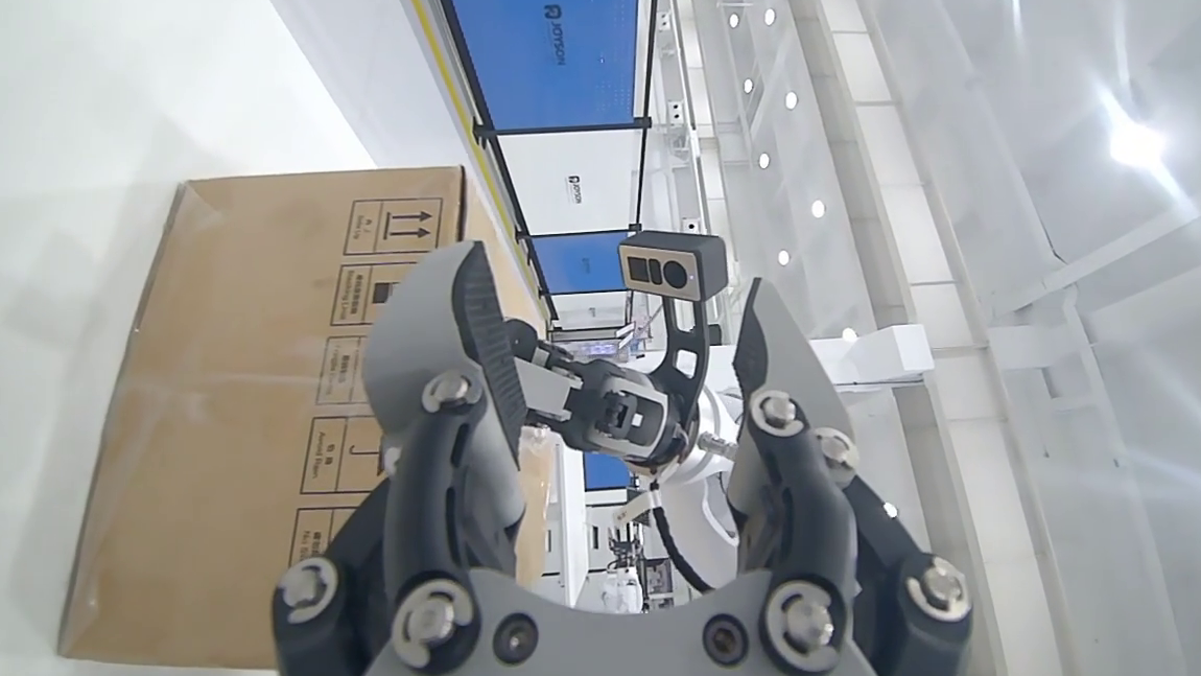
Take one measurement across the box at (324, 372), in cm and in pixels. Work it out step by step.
True span ≈ 22.7 cm
Endpoints: (240, 667), (383, 171)
Span in pixels = sqrt((383 - 240)^2 + (667 - 171)^2) = 516 px
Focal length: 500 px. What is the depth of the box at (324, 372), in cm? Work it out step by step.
Distance = focal length * true span / span in pixels = 500 * 22.7 / 516 = 22.0 cm
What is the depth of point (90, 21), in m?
0.218
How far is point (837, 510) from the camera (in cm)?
7.0
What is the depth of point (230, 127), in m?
0.313
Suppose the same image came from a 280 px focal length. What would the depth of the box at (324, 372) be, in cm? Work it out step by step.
Distance = focal length * true span / span in pixels = 280 * 22.7 / 516 = 12.3 cm
